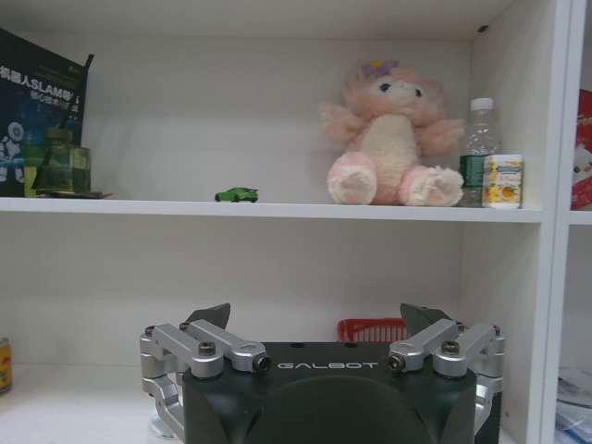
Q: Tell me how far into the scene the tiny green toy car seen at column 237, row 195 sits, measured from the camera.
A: 23.0 inches
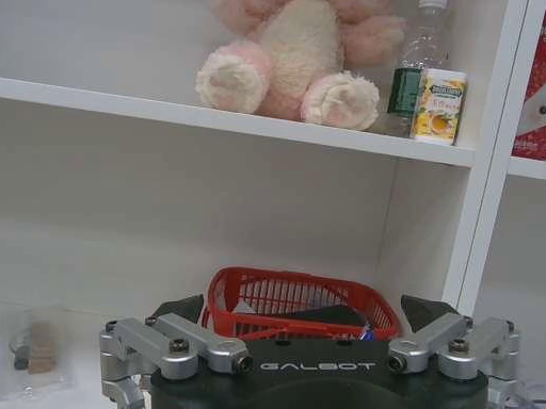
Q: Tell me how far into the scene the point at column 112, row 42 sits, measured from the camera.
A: 24.4 inches
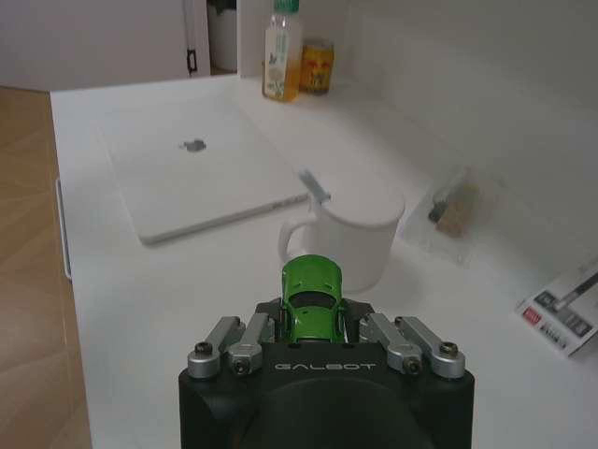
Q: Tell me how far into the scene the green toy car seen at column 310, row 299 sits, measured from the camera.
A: 8.0 inches
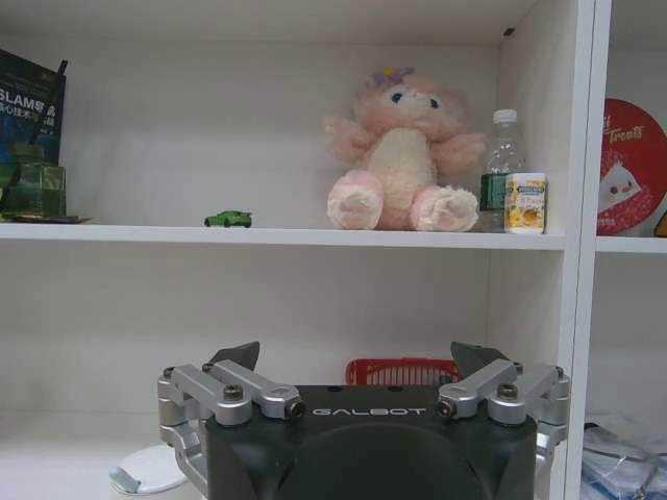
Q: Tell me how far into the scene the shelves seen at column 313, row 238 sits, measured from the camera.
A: 19.4 inches
